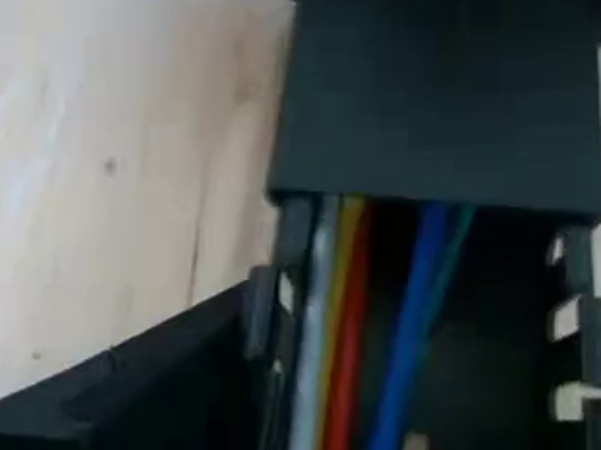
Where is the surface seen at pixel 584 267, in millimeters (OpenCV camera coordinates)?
(45, 7, 93)

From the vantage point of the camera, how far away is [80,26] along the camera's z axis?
0.156 meters

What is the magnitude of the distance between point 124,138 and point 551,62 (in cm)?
9.3

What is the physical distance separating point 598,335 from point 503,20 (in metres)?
0.054

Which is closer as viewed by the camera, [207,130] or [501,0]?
[501,0]

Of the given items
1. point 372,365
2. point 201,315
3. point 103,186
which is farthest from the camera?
point 103,186

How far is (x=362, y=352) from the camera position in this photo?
11.1 centimetres

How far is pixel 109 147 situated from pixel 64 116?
1.2 centimetres

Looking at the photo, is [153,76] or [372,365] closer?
[372,365]

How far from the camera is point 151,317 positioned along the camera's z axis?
131 millimetres

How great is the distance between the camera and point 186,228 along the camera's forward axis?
0.453ft

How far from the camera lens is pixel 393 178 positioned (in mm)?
93

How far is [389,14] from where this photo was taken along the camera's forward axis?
103 millimetres

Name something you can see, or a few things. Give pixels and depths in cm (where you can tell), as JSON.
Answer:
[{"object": "bar", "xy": [437, 99], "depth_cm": 9.7}, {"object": "cables", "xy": [343, 369]}]

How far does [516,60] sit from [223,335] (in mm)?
63

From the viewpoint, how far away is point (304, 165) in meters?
0.097

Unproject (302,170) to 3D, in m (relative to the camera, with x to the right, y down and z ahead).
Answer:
(0.001, -0.008, 0.096)

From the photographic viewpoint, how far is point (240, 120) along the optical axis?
0.485ft
